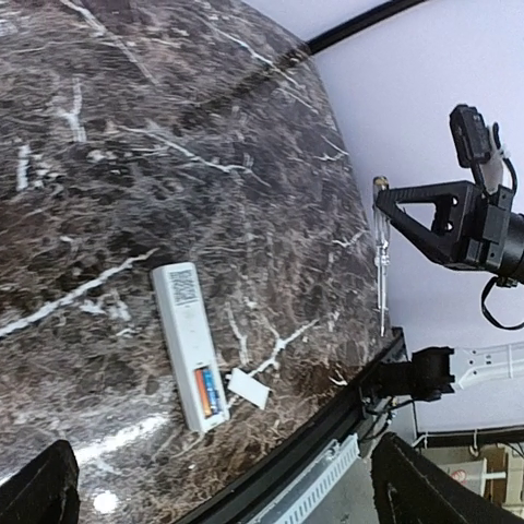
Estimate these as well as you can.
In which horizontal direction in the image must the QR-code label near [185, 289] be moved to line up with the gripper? right
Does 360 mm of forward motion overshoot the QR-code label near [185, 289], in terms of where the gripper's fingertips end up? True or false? true
